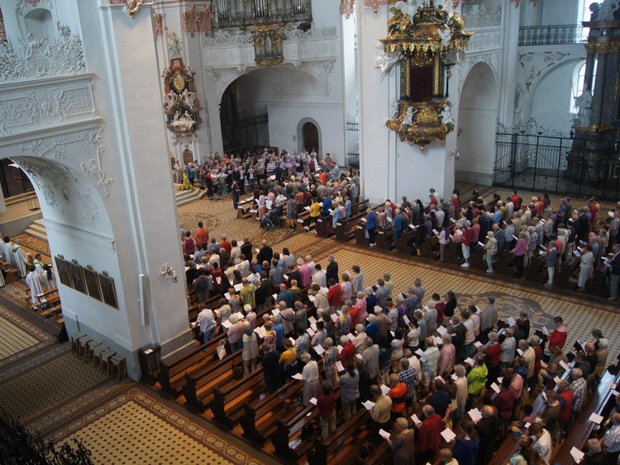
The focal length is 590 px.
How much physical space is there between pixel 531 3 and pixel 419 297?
15892 millimetres

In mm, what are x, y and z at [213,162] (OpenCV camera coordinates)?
(-3835, -2798, 23406)

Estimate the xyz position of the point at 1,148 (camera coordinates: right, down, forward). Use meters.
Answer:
(-4.61, -1.26, 8.78)

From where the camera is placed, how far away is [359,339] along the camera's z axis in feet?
32.5

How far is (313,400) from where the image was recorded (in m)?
8.94

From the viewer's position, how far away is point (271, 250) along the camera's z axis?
47.5ft

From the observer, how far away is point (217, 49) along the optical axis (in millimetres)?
23562

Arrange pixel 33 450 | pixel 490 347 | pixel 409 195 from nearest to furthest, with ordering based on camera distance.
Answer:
pixel 33 450, pixel 490 347, pixel 409 195

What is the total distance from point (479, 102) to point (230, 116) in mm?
11603

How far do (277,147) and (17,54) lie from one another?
751 inches

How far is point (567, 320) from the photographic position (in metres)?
12.4

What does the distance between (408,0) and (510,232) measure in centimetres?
703

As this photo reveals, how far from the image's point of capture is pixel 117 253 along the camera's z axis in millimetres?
10383

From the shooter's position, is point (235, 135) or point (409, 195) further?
point (235, 135)

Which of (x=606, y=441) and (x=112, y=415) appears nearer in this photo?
(x=606, y=441)

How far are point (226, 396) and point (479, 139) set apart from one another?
50.8 ft

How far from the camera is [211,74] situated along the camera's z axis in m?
24.1

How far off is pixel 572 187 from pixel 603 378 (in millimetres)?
11927

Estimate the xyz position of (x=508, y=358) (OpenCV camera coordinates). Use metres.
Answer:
(3.27, 2.08, 9.66)

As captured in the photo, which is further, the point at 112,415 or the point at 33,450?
the point at 112,415

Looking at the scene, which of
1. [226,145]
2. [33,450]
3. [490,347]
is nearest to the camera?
[33,450]

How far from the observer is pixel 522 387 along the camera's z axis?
8.78 meters

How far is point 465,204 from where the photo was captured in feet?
63.0
